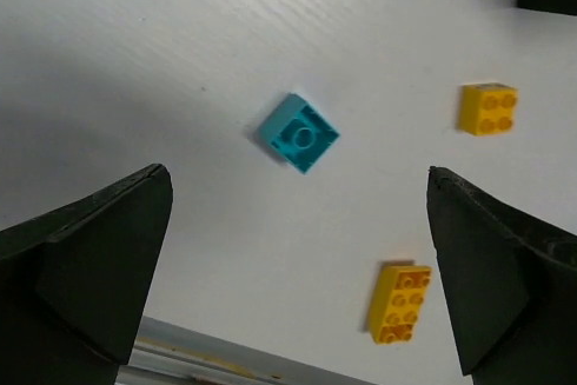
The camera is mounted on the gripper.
If the long orange brick at column 399, row 299 were slid sideways to the farther side edge of the photo, which edge would it reach, left or right? Left.
If a box is put right beside the teal brick at column 299, row 133 on its left-hand side in the picture, is it horizontally closer to the long orange brick at column 399, row 299 than the teal brick at column 299, row 133 is? No.
